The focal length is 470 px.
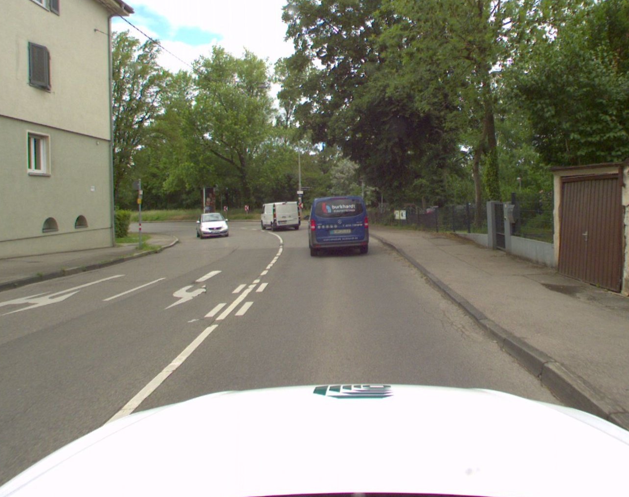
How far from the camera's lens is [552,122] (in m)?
9.18

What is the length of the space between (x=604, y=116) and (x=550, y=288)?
374 centimetres

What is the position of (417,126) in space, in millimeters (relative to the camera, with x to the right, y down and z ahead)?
(6117, -7020, 26841)

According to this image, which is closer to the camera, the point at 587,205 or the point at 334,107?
the point at 587,205

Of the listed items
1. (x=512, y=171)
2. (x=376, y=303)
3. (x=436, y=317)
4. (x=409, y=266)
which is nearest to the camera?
(x=436, y=317)

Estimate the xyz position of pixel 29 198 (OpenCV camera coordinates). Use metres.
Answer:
(-9.57, -1.72, 16.66)

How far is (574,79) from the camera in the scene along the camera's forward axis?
8892mm

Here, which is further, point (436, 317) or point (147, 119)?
point (147, 119)

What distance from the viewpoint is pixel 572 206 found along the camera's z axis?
8.69 m

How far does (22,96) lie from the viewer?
16013 millimetres

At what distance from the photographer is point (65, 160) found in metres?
18.7

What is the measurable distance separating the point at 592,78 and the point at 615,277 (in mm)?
3899

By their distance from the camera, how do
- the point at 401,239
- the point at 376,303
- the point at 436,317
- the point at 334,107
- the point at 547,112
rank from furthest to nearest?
1. the point at 334,107
2. the point at 401,239
3. the point at 547,112
4. the point at 376,303
5. the point at 436,317

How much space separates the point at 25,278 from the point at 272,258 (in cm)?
635

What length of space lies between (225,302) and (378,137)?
67.0ft

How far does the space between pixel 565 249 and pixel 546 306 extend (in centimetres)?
307

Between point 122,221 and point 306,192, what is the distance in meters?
26.8

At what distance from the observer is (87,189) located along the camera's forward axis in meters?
20.3

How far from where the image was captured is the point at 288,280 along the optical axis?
10225mm

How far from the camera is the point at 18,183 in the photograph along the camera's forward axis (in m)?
16.1

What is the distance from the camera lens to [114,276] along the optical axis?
12.8 metres

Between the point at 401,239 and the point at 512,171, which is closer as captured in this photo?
the point at 401,239

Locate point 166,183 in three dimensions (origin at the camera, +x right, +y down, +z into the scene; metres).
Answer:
(-18.56, -8.29, 61.14)
